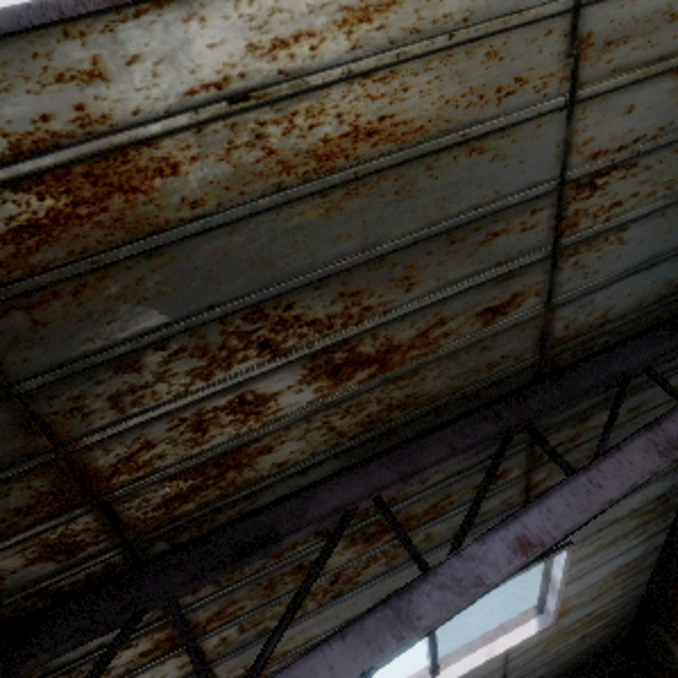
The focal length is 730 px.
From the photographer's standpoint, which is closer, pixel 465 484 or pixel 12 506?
pixel 12 506

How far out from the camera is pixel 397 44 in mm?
2723

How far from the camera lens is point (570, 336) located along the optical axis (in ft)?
15.3

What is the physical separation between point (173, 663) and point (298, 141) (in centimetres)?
406

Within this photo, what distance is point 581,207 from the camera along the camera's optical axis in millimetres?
3832

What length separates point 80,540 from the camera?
4.03 m

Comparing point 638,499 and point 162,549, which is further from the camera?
point 638,499

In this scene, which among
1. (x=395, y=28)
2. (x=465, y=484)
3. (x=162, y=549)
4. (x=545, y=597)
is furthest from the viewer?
(x=545, y=597)

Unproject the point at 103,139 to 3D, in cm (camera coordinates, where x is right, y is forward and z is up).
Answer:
(-82, 255, 71)

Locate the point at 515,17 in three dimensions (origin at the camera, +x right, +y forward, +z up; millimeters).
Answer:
(734, 2840, 1334)

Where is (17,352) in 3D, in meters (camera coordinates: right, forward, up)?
(-1.28, 3.04, -0.04)

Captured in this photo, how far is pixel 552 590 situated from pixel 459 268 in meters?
5.56

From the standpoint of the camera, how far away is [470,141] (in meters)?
3.20

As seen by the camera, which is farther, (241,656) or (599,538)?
(599,538)

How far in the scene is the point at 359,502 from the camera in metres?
4.45

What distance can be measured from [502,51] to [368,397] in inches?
81.7

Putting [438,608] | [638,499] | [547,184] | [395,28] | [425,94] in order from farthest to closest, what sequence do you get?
[638,499]
[438,608]
[547,184]
[425,94]
[395,28]

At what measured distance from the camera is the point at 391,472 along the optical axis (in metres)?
4.57

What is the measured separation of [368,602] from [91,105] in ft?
15.7

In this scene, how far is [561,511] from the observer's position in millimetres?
4248

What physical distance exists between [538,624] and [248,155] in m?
7.50

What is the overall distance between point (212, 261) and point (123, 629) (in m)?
2.26

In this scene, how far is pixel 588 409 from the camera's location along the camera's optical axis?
547 centimetres
